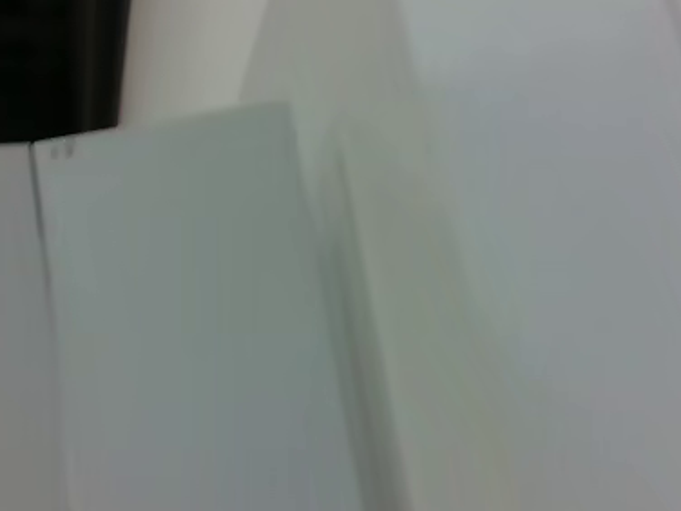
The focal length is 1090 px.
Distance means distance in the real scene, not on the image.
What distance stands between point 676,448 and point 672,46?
250 mm

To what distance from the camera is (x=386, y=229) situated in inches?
46.74

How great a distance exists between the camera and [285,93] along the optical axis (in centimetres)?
153.4

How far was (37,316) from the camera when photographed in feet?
4.551

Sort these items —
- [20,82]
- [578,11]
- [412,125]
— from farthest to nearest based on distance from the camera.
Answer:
[20,82] > [412,125] > [578,11]

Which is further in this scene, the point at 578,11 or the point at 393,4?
the point at 393,4

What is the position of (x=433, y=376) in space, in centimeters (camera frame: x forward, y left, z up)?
(109.2, -9.3, -12.0)

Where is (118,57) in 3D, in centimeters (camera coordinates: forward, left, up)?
(313.5, 63.0, 56.2)

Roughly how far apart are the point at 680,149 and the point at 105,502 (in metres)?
0.863

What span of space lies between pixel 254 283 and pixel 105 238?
207 millimetres

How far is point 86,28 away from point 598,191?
8.323ft

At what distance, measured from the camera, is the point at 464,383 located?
101.5 cm

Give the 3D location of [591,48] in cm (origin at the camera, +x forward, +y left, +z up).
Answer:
(75.3, -16.8, 13.9)

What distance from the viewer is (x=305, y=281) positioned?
137.8 cm

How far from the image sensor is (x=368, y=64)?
46.87 inches

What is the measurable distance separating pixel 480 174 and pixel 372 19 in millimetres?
306

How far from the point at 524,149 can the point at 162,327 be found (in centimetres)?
64.7

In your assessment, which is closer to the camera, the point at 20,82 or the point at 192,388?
the point at 192,388

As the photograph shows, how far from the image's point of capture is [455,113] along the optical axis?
3.220 ft

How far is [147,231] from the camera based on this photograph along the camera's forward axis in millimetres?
1417

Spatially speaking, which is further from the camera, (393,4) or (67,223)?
(67,223)

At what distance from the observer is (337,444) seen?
1296 millimetres

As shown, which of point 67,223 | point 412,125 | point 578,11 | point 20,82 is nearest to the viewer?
point 578,11
